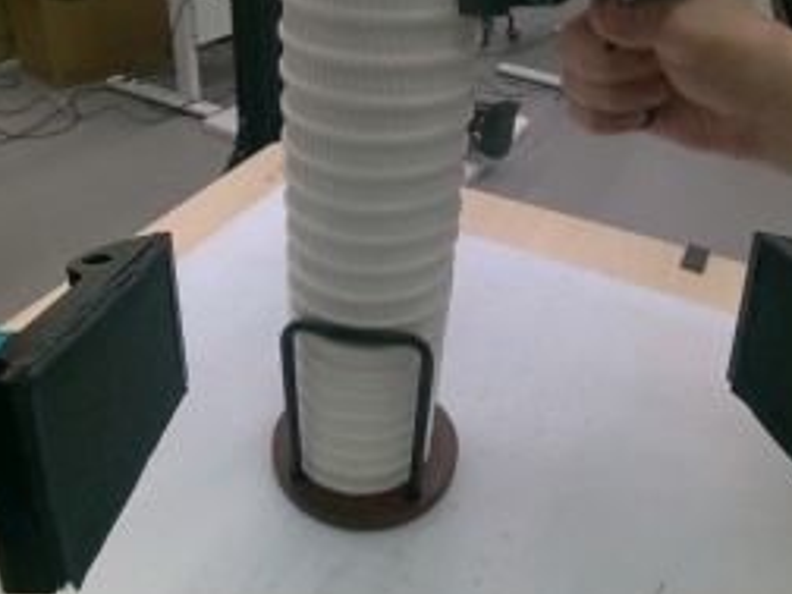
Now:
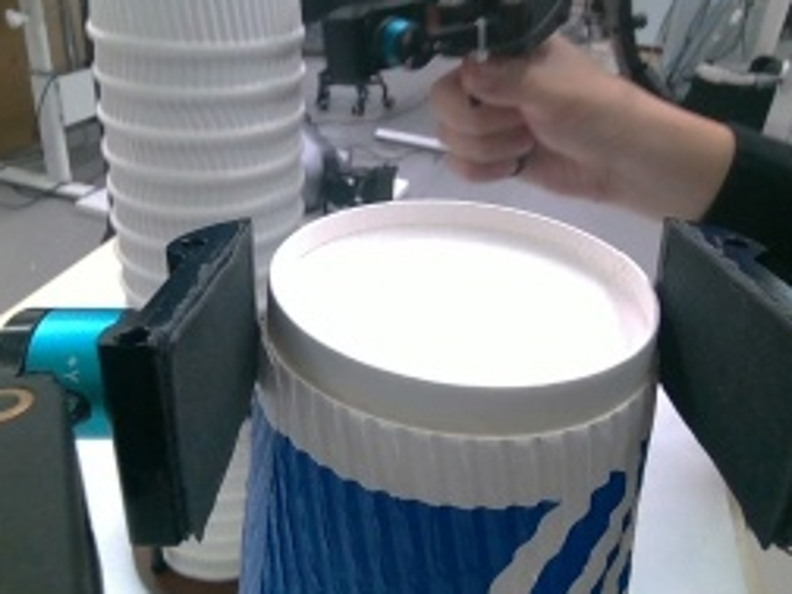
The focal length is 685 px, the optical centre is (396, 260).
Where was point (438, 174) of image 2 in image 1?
[560, 116]
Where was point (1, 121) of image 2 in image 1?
[138, 37]
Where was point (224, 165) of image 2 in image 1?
[400, 90]
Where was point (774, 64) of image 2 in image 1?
out of view
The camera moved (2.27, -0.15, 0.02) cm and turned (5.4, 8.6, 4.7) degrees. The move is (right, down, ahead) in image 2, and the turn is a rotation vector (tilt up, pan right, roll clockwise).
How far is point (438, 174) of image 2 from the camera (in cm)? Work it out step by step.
In image 1: (560, 116)
Lens distortion: small
Without the rotation = (560, 116) rotated by (-5.4, -8.6, -4.7) degrees = (443, 177)
Parallax in x = 443 − 438 = 5 px, too small to triangulate
Depth by eye ≈ 264.2 cm
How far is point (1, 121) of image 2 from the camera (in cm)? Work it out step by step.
In image 1: (138, 37)
Lens distortion: small
Without the rotation = (138, 37) rotated by (-5.4, -8.6, -4.7) degrees = (5, 120)
Parallax in x = 5 − 1 = 4 px, too small to triangulate
Depth by eye ≈ 242.7 cm
